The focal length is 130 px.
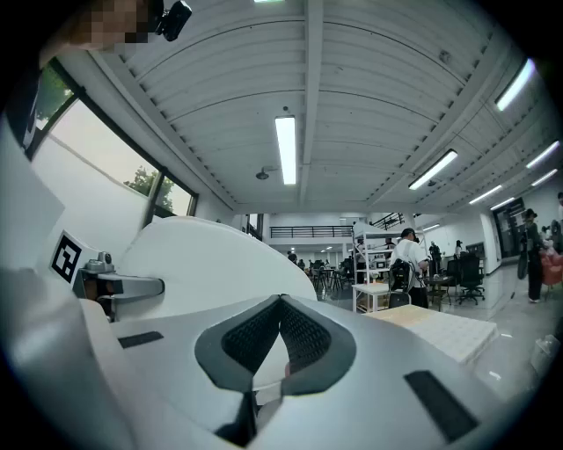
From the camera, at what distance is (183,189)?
2.02 m

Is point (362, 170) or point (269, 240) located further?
point (269, 240)

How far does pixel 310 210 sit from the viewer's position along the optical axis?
3350mm

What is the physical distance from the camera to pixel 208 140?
60.59 inches

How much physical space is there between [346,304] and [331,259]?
6.342ft

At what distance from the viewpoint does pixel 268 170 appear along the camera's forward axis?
2232mm

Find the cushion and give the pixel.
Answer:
(208,264)

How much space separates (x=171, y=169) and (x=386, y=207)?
4.95 meters

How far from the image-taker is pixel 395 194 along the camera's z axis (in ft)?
8.90

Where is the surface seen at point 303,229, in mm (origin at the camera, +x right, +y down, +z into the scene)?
(775, 38, 4611)

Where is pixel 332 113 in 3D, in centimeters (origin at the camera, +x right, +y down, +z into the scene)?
(61.4, -136.3, 121.7)

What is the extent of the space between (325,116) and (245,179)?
70.19 inches

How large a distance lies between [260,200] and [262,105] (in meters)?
2.31

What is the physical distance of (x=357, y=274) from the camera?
9.482ft

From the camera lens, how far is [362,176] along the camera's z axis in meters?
2.28

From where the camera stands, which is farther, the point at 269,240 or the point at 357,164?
the point at 269,240

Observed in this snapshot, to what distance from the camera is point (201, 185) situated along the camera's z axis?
2208mm

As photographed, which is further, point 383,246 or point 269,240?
point 269,240
